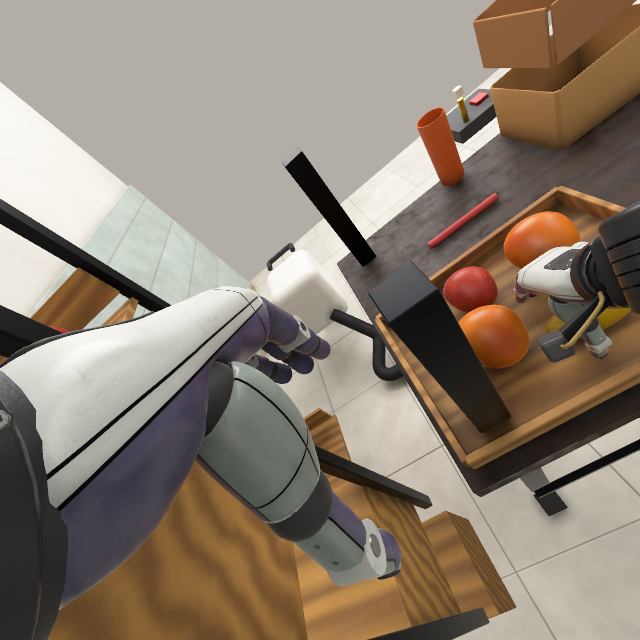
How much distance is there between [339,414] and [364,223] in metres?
1.492

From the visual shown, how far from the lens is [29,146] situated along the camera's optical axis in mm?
1553

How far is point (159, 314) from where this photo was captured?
8.7cm

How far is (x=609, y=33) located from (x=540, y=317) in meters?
0.623

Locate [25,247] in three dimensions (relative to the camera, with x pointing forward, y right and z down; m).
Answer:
(1.175, -1.142, -0.281)

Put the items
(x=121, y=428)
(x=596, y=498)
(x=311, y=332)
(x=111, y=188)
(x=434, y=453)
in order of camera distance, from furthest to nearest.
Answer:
(x=111, y=188) > (x=434, y=453) > (x=596, y=498) > (x=311, y=332) > (x=121, y=428)

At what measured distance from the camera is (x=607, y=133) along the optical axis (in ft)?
1.827

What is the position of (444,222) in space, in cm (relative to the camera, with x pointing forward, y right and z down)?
(68.4, 28.1, -22.0)

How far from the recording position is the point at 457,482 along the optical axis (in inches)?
43.16

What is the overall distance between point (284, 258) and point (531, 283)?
2616 millimetres

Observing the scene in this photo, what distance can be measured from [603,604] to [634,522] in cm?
22.2

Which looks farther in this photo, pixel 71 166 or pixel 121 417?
pixel 71 166

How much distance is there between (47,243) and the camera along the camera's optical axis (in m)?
0.609

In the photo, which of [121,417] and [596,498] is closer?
[121,417]

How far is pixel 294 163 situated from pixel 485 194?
0.415m

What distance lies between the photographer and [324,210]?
2.146ft

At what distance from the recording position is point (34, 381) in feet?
0.170

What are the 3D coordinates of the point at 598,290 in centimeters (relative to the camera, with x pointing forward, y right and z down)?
(25.8, 23.7, -2.5)

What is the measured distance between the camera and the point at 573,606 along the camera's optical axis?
79.8 cm

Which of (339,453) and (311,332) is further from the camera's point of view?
(339,453)

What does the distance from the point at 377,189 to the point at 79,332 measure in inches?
107.16

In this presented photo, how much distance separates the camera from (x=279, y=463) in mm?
81

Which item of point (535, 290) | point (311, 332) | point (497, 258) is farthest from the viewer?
point (497, 258)
